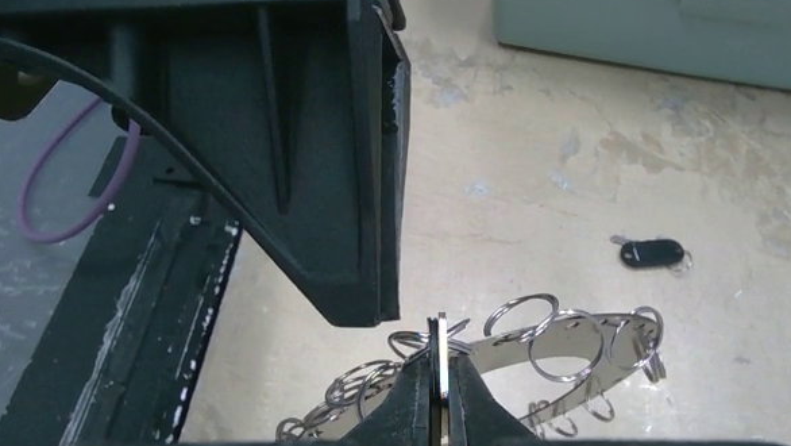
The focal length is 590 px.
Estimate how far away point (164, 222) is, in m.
0.456
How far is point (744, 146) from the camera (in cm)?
51.1
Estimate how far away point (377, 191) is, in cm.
14.6
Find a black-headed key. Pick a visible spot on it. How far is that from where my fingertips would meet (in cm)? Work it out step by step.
Where the fingertips would meet: at (440, 351), depth ≈ 14.8 cm
Black-headed key: at (652, 252), depth ≈ 44.5 cm
Ahead = object depth - fingertip depth = 44.5 - 14.8 = 29.7 cm
Right of the fingertips ≈ 15.7 cm
Down from the fingertips ≈ -2.2 cm
Distance = sqrt(ahead^2 + right^2 + down^2) = sqrt(29.7^2 + 15.7^2 + (-2.2)^2) = 33.7 cm
